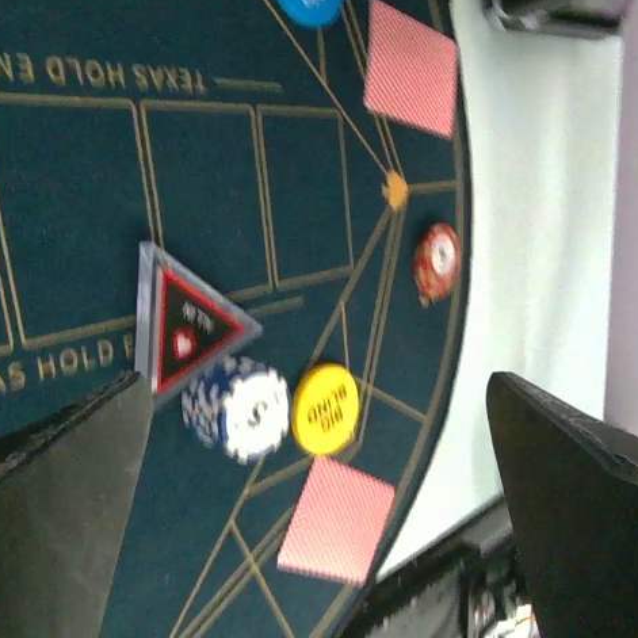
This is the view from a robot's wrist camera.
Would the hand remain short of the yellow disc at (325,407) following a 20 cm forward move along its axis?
No.
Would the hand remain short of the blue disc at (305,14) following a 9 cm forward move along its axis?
Yes.
